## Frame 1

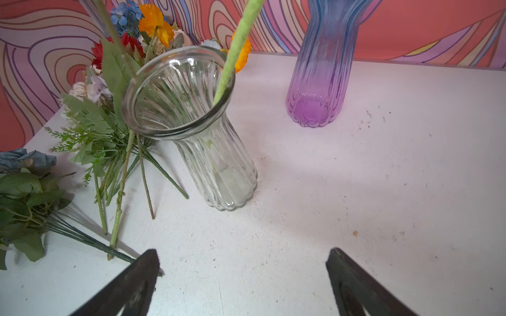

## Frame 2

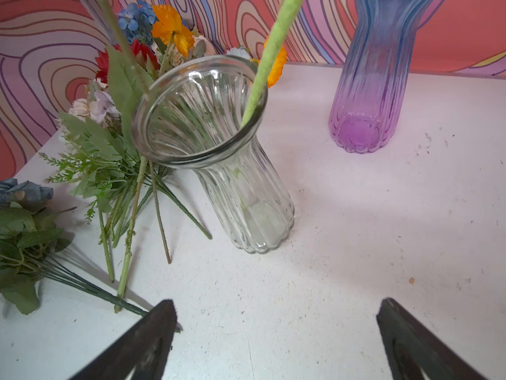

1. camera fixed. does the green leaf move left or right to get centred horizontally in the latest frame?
right
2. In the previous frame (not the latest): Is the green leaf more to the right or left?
left
